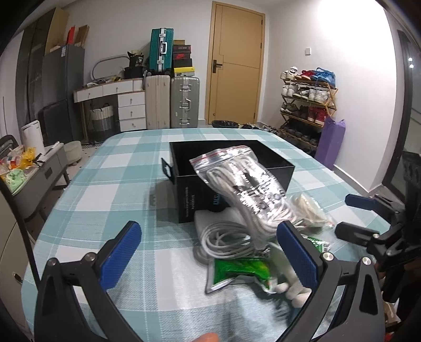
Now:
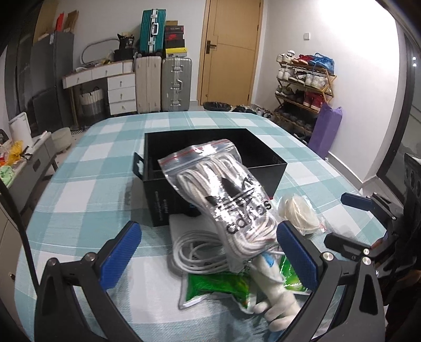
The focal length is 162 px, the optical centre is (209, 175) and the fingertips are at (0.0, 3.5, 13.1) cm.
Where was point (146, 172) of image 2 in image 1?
[177, 171]
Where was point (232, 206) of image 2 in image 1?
[254, 193]
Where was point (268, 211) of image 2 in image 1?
[283, 198]
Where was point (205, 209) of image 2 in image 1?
[232, 196]
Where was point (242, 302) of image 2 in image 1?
[265, 283]
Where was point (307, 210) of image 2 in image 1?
[316, 207]
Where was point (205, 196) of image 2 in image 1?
[231, 186]
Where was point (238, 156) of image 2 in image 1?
[255, 158]
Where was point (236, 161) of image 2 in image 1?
[254, 161]
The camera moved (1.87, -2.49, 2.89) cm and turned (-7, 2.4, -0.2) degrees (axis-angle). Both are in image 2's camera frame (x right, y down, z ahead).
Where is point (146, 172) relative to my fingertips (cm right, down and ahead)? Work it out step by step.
Match in image 1: (177, 171)
Lens distortion: too large to triangulate
Estimated depth ≈ 15.9 cm
Right of the camera ≈ -6.6 cm
Down from the camera ≈ -0.2 cm
From the fingertips = (right, down, depth) - fingertips = (-6.6, -0.2, 15.9) - (0.0, 3.5, 13.1) = (-6.6, -3.7, 2.8) cm
Between the fingers? no
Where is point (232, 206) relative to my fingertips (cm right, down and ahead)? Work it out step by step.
Match in image 1: (254, 193)
Lens distortion: small
Corrected for the turn = (254, 193) rotated by (7, -2.4, 0.2) degrees = (246, 173)
Disparity in y = 173 - 206 = -33 px
Pixels from centre = 173 - 175 = -2 px
Depth = (focal length × move down - pixels from centre × move ahead) / disparity = (162 × (-2.49) - (-2) × 2.89) / (-33) = (-403.38 - (-5.78)) / (-33) = -397.6 / (-33) = 12.0 cm
Right of the camera = (x - centre x) × depth / focal length = (232 - 209) × 12.0 / 162 = 1.7 cm
Down from the camera = (y - centre y) × depth / focal length = (206 - 175) × 12.0 / 162 = 2.3 cm
From the fingertips = (right, down, depth) - fingertips = (1.7, 2.3, 12.0) - (0.0, 3.5, 13.1) = (1.7, -1.2, -1.1) cm
Between the fingers? maybe
